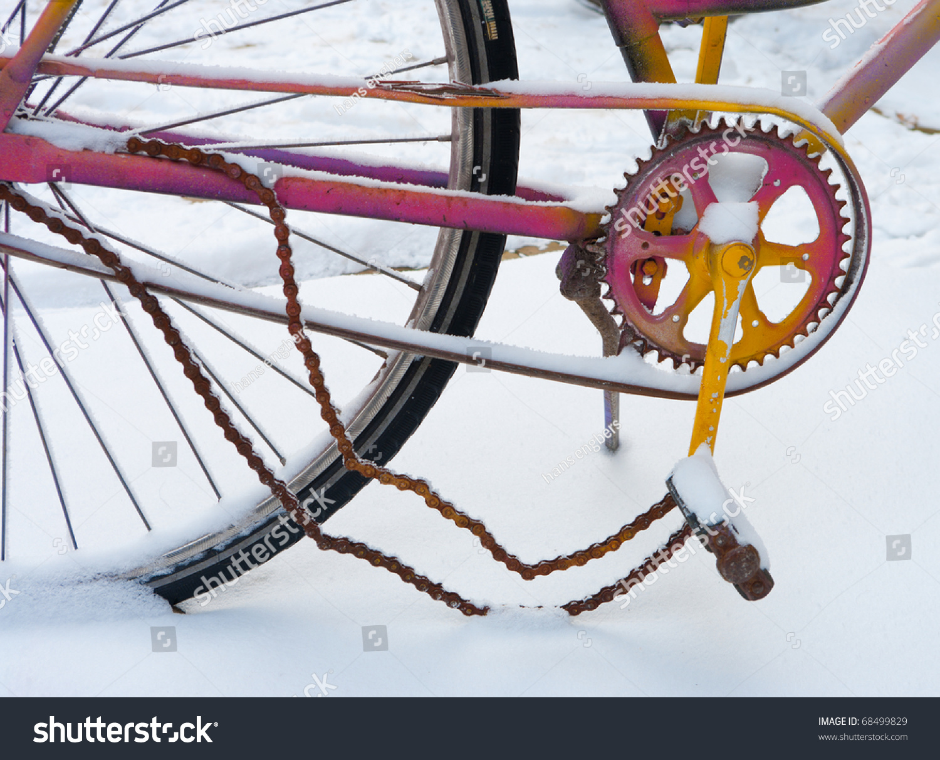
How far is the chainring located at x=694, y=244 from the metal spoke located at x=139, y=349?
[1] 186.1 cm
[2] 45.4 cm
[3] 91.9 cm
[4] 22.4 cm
[2]
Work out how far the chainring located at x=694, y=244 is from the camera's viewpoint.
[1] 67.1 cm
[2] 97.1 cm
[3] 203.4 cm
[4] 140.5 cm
[2]
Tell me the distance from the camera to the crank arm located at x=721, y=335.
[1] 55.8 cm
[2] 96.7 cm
[2]
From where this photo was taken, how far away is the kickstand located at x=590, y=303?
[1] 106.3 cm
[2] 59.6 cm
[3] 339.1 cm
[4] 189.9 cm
[1]
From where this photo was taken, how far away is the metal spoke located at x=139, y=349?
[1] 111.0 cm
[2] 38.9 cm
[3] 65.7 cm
[1]
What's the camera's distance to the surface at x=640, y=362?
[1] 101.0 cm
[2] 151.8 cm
[1]
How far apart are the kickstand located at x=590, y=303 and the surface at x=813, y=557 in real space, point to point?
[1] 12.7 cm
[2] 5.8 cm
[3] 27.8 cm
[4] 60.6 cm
[3]
